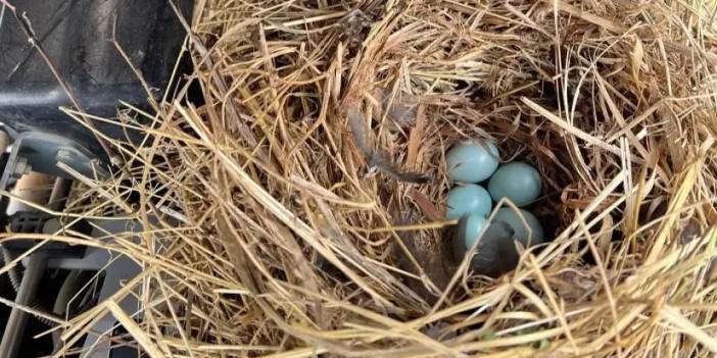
- From the viewpoint of this shot, is the blue egg seen at [472, 161] under 400 millimetres away?
A: No B: Yes
- A
- Give me the range from the camera to point [210, 66].
A: 497 millimetres B: 228 millimetres
- A
- For this image, determine the depth of point [703, 95].
A: 1043 millimetres B: 240 millimetres C: 115 millimetres D: 501 millimetres
- D
- Work out how far point [659, 87] is from the blue egg seen at [472, 161].
A: 104 millimetres B: 169 millimetres
- A
- What's the depth of point [585, 154] in this frame?
A: 315 millimetres B: 887 millimetres C: 188 millimetres D: 529 millimetres
- D
- Camera-to-point [659, 87] range?
A: 290 millimetres B: 512 millimetres
- B
